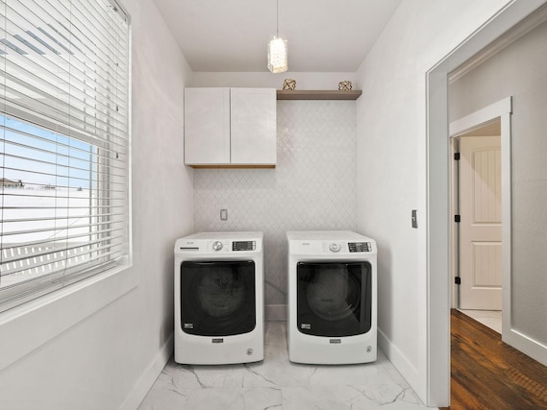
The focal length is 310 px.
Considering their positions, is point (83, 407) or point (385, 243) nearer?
point (83, 407)

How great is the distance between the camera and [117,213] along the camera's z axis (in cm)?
160

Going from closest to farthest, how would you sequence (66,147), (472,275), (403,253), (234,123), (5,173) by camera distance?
(5,173), (66,147), (403,253), (234,123), (472,275)

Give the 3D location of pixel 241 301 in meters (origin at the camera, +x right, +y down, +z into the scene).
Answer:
(-0.23, 0.70, 2.24)

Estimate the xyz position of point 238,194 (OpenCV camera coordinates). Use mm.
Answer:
(-348, -106, 3131)

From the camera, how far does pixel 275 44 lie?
5.76ft

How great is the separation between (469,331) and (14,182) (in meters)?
3.43

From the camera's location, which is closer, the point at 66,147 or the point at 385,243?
the point at 66,147

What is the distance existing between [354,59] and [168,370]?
118 inches

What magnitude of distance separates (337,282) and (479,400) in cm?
104

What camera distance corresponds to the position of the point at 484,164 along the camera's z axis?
3386 millimetres

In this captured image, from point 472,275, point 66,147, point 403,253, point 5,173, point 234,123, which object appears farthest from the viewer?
point 472,275

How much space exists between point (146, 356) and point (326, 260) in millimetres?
1323

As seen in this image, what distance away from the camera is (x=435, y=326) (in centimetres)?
175

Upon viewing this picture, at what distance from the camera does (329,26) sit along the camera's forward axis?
232cm

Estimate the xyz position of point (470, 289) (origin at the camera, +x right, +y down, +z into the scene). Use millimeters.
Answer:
(2188, 939, 3417)

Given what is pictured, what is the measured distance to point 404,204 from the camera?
205 centimetres

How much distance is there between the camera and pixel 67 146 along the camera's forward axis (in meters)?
1.23

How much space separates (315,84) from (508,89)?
163 centimetres

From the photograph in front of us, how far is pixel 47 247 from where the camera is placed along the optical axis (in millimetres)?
1176

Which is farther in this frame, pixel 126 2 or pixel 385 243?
pixel 385 243

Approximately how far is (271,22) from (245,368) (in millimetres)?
2512

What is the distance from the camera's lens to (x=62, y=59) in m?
1.20
